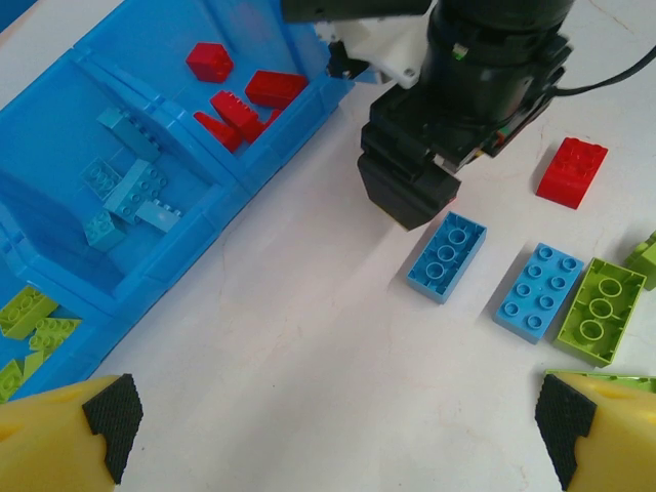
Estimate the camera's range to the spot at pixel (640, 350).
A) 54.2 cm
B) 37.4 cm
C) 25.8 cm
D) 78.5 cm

C)

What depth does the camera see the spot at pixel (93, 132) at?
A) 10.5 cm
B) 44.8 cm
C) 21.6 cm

B)

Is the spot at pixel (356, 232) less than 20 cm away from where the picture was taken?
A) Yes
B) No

B)

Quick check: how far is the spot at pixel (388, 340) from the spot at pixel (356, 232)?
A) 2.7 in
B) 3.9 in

B)

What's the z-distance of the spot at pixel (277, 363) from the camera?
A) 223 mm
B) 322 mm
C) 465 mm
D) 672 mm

B)

